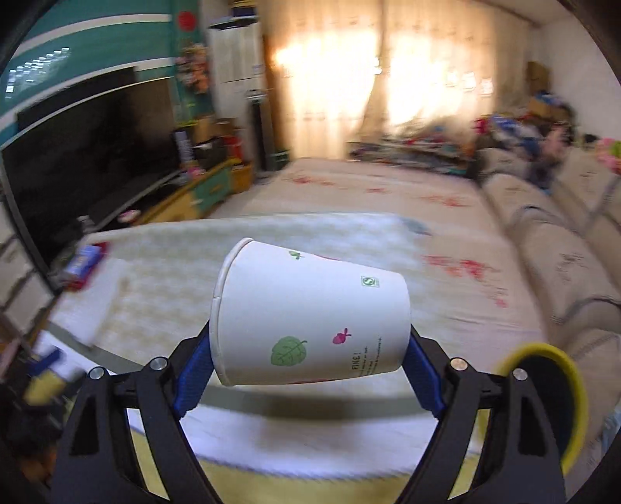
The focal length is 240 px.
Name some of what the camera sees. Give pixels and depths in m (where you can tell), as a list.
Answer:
- yellow-rimmed bin (559, 392)
- paper cup (311, 314): 0.088 m
- blue box (84, 260)
- table (318, 240): 0.304 m
- sofa (555, 256)

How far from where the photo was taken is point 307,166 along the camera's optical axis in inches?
84.99

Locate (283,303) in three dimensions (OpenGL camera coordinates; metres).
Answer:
(-0.010, -0.019, -0.088)

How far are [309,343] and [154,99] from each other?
1981mm

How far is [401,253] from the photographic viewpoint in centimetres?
27.4

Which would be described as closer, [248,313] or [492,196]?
[248,313]

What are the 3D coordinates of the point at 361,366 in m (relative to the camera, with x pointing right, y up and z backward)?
(0.023, -0.048, -0.092)

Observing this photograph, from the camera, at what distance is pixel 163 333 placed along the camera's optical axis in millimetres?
211

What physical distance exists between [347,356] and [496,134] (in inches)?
90.87

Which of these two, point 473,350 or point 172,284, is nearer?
point 172,284

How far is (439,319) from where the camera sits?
20.9 cm

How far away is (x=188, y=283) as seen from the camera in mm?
269

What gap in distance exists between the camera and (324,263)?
0.107 m

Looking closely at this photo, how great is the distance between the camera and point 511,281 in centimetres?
85.8

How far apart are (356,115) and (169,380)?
269.1 centimetres

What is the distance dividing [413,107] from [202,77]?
211.3 centimetres

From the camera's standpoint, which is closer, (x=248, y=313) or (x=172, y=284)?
(x=248, y=313)

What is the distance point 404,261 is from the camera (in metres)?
0.265
